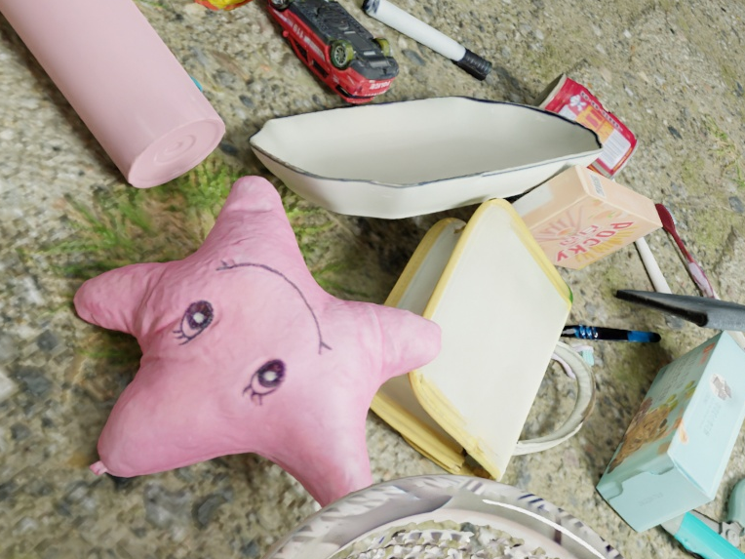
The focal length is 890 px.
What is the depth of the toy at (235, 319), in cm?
46.8
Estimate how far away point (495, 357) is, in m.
0.570
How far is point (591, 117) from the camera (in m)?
0.784
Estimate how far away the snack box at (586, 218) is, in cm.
69.0
